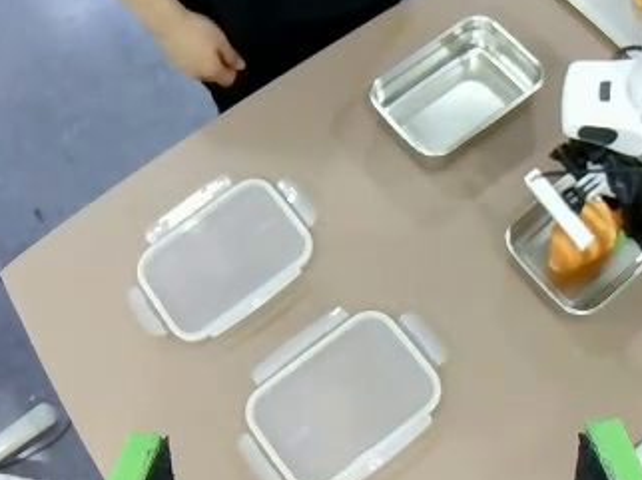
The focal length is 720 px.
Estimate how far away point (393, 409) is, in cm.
73.4
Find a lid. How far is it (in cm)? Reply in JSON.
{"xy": [232, 245], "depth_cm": 80.3}
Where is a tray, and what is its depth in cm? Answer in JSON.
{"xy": [477, 74], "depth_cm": 87.4}
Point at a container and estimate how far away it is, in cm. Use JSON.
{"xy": [529, 234], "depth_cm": 79.0}
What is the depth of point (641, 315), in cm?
75.2
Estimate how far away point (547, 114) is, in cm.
84.6
